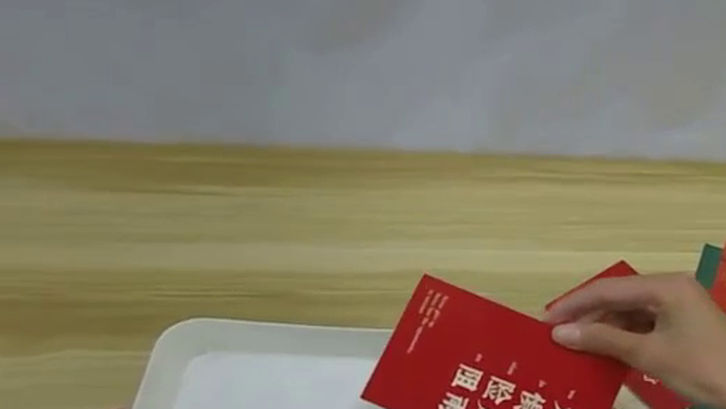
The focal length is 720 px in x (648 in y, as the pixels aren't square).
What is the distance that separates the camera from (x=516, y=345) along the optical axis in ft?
1.390

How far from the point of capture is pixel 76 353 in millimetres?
567

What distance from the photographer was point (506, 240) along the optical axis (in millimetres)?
628

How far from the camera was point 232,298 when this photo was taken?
1.967ft

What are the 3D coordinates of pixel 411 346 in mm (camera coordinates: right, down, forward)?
(29, 96, 438)

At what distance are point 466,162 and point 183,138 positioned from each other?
261 mm

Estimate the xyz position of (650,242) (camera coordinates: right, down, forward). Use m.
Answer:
(0.259, 0.035, 0.618)

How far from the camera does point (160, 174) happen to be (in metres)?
0.697

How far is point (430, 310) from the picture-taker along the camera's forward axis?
17.35 inches

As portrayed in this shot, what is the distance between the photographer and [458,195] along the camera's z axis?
2.181ft

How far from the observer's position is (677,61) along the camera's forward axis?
0.649 metres

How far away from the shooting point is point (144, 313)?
1.945 feet

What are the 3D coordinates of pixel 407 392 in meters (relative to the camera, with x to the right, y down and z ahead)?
(0.026, 0.127, 0.435)
